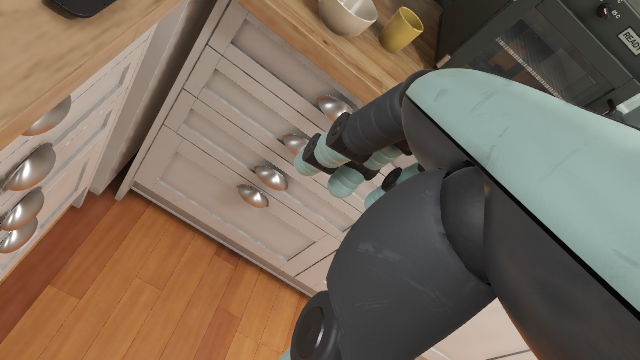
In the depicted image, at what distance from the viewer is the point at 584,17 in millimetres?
823

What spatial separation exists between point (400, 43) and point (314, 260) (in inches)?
27.88

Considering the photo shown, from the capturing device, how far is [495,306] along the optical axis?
123.8 centimetres

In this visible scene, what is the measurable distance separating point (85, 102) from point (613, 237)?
0.806 meters

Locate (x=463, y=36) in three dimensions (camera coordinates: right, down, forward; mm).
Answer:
(316, -316, 929)

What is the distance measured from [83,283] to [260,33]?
866 millimetres

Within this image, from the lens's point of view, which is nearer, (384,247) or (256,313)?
(384,247)

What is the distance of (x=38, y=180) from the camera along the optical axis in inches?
24.61

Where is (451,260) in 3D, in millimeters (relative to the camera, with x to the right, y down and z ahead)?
(23, 14, 74)

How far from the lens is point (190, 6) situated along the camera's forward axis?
0.825 metres

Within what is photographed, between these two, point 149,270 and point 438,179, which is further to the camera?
point 149,270

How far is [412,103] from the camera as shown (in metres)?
0.108

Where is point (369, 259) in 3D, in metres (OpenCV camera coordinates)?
(0.010, 0.015, 0.082)

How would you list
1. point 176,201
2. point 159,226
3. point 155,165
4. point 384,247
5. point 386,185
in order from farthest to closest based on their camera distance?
point 159,226 > point 176,201 > point 155,165 > point 386,185 > point 384,247

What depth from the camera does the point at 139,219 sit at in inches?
53.51

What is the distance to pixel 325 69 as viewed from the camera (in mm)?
791

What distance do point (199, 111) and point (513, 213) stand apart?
1000 mm

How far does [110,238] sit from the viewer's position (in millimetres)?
1278

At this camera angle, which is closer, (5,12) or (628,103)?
(5,12)

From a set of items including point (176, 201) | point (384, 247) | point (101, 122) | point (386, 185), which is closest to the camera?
point (384, 247)

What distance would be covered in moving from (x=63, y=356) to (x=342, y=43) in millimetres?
1027

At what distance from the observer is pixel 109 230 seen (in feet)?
4.227

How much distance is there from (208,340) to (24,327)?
0.481 m
